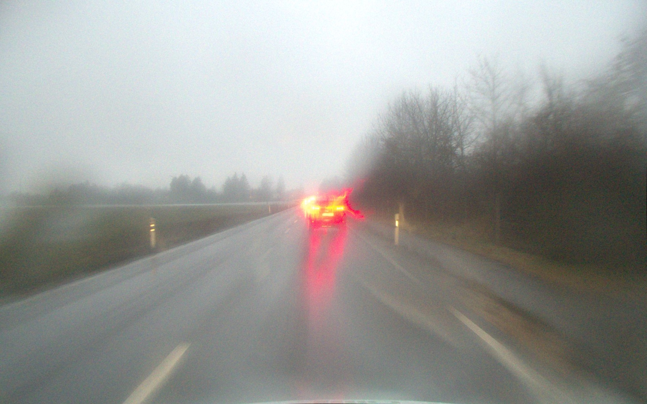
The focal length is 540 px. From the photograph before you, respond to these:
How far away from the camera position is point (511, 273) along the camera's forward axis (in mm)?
12670

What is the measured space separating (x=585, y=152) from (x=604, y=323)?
29.0 feet

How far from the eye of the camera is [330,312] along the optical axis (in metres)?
7.38

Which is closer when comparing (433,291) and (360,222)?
(433,291)

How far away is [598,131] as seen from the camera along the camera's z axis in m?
15.3

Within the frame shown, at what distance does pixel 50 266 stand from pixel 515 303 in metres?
11.5

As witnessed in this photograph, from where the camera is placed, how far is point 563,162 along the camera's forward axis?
751 inches

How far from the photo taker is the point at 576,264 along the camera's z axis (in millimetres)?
14276

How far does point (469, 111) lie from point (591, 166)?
19.3 meters

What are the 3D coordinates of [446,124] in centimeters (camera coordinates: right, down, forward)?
(843, -511, 3902)

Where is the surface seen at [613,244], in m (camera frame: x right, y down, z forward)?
(8.30, 1.27, 15.86)

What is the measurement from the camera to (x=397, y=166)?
51920 mm

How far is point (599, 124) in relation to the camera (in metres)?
15.2

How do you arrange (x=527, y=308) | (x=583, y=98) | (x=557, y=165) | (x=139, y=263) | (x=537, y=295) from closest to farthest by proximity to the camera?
(x=527, y=308), (x=537, y=295), (x=139, y=263), (x=583, y=98), (x=557, y=165)

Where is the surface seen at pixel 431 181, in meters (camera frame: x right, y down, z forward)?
(7.94, -1.24, 42.14)

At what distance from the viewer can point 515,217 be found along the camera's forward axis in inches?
848

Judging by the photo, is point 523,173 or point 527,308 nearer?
point 527,308

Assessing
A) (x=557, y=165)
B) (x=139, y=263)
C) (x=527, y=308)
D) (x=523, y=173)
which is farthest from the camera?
(x=523, y=173)

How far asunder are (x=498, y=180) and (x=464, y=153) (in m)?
17.3

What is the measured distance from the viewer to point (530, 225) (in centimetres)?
2418

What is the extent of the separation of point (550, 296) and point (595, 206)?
602cm

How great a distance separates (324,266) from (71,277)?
532 inches
